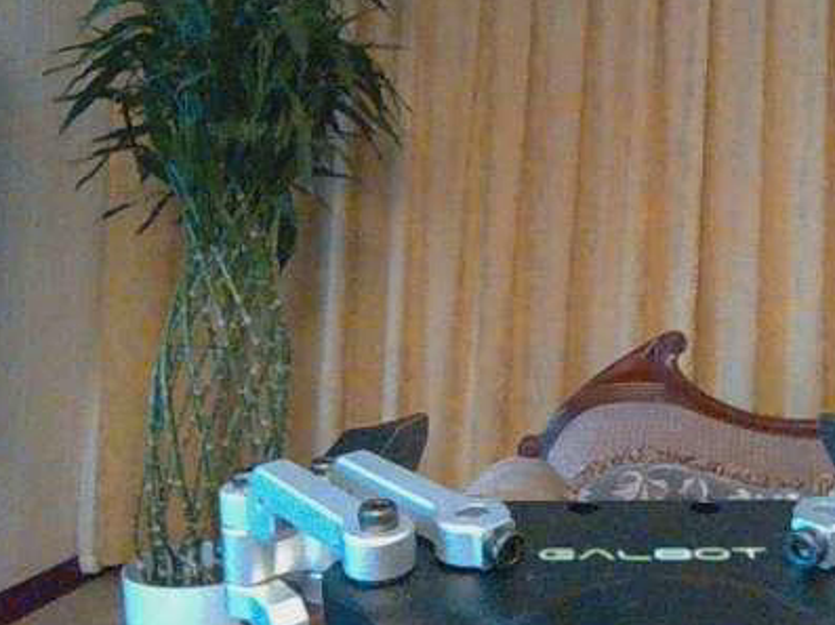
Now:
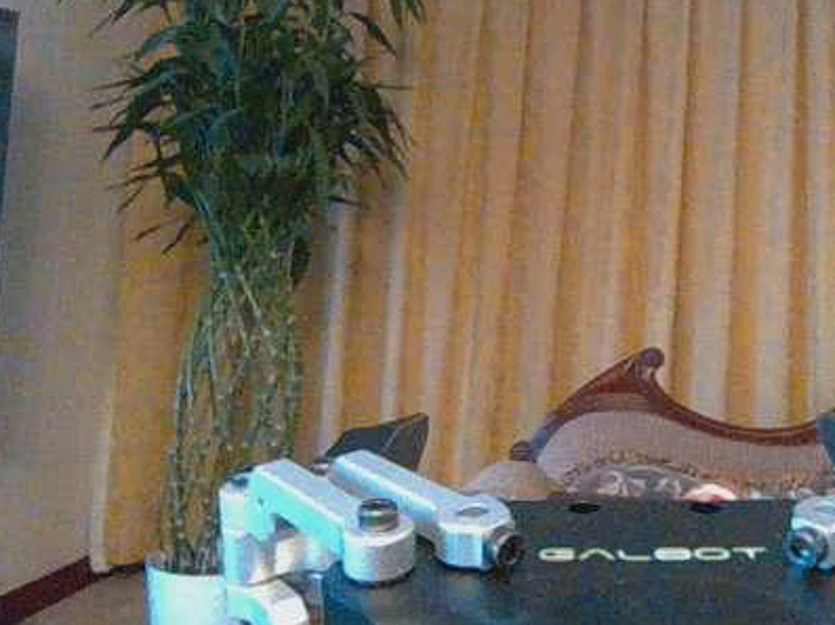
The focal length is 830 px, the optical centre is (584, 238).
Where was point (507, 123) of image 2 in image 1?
[513, 87]
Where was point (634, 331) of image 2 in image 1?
[653, 313]
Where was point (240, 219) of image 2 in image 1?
[216, 195]
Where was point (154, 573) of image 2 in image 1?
[130, 585]
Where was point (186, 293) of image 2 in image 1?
[164, 276]
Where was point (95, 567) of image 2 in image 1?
[84, 568]
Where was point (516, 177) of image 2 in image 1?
[523, 147]
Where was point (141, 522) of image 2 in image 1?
[129, 523]
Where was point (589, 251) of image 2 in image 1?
[604, 226]
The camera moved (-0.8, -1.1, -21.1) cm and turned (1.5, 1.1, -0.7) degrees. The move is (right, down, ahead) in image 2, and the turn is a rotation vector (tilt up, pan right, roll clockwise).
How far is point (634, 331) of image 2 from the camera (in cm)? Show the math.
Match in image 1: (653, 313)
Lens distortion: small
Without the rotation = (653, 313) rotated by (-1.5, -1.1, 0.7) degrees = (636, 336)
Disparity in y = 336 - 331 = 5 px, too small to triangulate
Depth: about 259.8 cm
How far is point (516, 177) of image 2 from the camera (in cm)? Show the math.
Match in image 1: (523, 147)
Lens distortion: small
Without the rotation = (523, 147) rotated by (-1.5, -1.1, 0.7) degrees = (508, 168)
Disparity in y = 168 - 177 = -9 px, too small to triangulate
Depth: about 266.5 cm
